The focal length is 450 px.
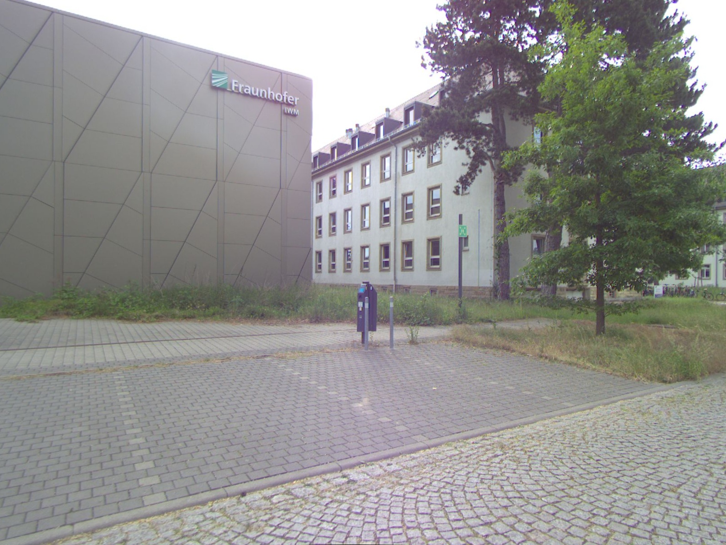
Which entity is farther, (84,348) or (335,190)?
(335,190)

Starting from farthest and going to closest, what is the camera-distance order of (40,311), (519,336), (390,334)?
(40,311)
(390,334)
(519,336)

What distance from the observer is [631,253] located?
30.8ft

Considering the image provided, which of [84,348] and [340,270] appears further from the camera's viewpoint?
[340,270]

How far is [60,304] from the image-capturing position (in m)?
13.6

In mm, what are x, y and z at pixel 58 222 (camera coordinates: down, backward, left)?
(-1627, -15143, 10406)

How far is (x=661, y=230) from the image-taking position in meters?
11.3

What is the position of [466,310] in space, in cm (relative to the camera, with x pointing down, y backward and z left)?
(127, -1565, -361)

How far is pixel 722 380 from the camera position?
714 cm

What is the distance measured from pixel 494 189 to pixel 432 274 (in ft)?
30.7

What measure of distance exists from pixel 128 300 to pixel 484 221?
1999cm

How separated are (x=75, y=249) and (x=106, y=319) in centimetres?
489

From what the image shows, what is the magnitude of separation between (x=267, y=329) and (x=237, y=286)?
4.51 meters

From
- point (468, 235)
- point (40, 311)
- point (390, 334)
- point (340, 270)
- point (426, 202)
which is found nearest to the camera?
point (390, 334)

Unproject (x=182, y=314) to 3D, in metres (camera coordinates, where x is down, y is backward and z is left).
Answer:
(1.25, -13.65, 5.57)

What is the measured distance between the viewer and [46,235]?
14.9m

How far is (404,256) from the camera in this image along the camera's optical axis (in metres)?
34.4

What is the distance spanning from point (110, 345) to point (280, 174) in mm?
12097

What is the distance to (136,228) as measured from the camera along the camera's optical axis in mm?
16404

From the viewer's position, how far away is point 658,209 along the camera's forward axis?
413 inches

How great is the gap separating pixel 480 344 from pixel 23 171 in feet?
50.3

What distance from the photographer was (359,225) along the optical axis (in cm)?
3885
